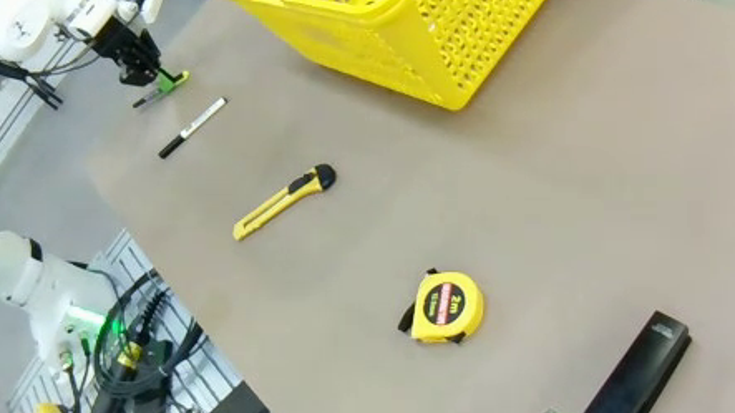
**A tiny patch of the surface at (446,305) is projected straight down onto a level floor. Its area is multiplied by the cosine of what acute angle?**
1 degree

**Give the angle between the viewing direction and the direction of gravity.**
43 degrees

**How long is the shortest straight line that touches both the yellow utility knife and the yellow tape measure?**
19.4 cm

